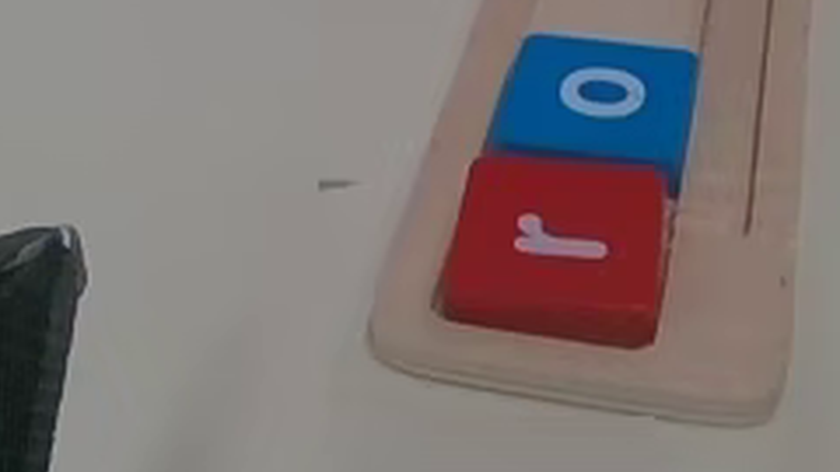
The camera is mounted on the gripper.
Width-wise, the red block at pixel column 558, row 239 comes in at 3.0 centimetres.
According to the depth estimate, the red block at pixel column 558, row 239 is 19.4 centimetres from the camera.
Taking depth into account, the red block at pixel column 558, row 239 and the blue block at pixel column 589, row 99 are 3.3 centimetres apart.
